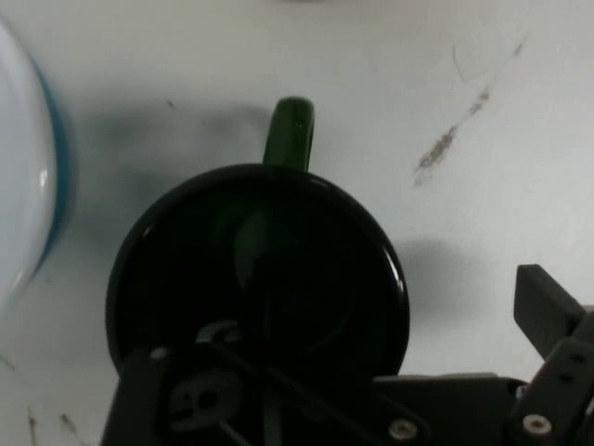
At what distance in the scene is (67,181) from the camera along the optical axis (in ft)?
0.777

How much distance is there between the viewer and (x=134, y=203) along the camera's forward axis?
0.778ft

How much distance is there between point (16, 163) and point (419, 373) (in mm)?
189

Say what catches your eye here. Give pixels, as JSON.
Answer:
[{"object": "green mug", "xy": [186, 242]}]

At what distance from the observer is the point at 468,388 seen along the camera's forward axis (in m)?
0.110

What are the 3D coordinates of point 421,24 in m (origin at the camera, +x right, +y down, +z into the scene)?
(0.050, -0.080, 0.228)

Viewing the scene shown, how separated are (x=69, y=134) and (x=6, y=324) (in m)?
0.086

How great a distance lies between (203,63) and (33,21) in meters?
0.071

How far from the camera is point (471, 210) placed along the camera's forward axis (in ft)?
0.771

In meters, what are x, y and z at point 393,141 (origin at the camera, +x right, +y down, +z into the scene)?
(0.040, -0.033, 0.233)

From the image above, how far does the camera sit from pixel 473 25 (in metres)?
0.227

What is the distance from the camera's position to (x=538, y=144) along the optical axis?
232 mm

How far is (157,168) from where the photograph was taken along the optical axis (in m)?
0.236

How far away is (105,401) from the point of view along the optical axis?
24.5cm

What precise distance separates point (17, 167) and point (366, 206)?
0.470 feet
